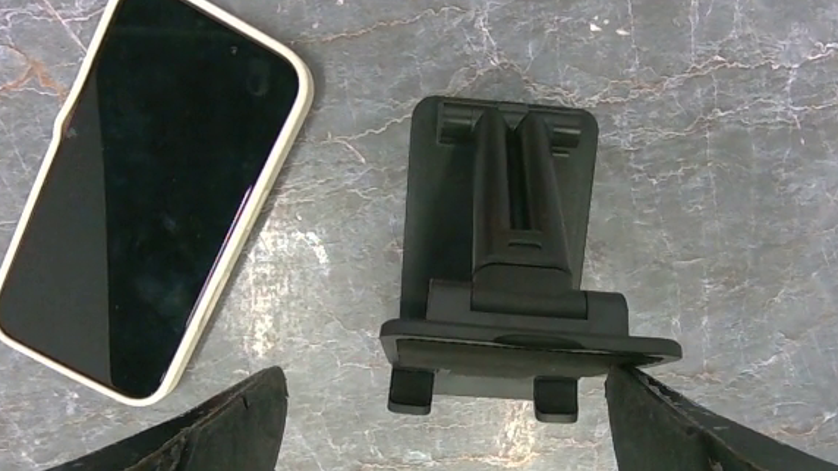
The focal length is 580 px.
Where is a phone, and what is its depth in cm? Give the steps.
Position in the image: (150, 184)
Endpoints: (60, 372), (228, 13)
Span in pixels = √((228 - 60)² + (372 - 13)²) = 396 px
Physical span ≈ 15.1 cm
Distance from the camera = focal length × physical span / span in pixels = 580 × 15.1 / 396 = 22.1 cm
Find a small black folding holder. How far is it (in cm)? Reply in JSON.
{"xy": [506, 253], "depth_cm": 14.7}
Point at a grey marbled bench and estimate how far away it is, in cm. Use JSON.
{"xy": [766, 134], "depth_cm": 22.2}
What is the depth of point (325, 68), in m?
0.214
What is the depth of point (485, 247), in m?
0.149
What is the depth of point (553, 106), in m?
0.205
